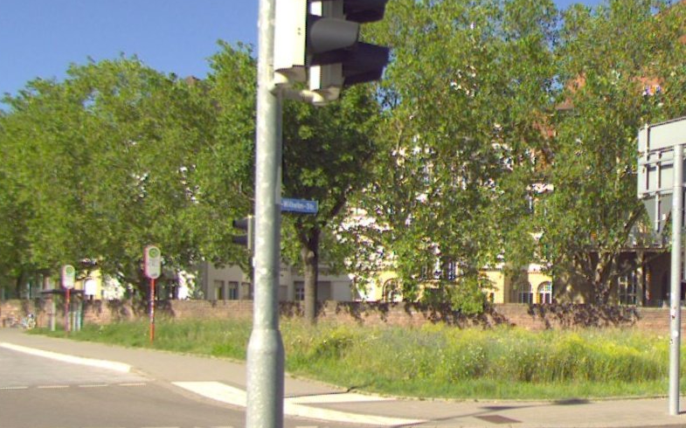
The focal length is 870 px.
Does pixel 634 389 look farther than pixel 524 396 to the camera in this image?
Yes

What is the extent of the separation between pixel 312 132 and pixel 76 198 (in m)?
39.9

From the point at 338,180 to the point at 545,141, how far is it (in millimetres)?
21322

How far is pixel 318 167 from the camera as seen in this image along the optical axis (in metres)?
28.8

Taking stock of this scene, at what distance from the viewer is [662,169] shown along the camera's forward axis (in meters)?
15.6

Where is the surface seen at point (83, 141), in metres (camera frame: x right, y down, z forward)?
(-16.54, -4.34, 60.85)

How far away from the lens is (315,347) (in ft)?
70.2

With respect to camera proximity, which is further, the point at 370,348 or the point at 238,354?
the point at 238,354

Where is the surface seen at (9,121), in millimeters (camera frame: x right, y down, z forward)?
(-23220, -6013, 67190)

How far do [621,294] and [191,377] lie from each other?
3982 cm

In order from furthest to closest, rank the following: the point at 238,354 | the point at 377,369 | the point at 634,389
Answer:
1. the point at 238,354
2. the point at 377,369
3. the point at 634,389

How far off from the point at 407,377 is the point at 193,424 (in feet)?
20.4

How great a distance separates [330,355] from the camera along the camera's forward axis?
21.4 m

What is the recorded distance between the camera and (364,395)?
1582cm

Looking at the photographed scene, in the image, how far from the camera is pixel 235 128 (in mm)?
28619

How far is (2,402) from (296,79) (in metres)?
12.0

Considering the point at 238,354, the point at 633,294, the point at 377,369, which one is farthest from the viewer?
the point at 633,294

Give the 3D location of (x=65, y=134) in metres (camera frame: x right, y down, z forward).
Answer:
(-16.78, -4.58, 57.97)

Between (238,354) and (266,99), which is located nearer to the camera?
(266,99)

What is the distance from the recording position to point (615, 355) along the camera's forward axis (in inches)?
746

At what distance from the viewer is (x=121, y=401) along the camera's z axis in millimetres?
14395

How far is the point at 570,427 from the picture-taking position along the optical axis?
500 inches

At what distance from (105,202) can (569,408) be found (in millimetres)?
41301
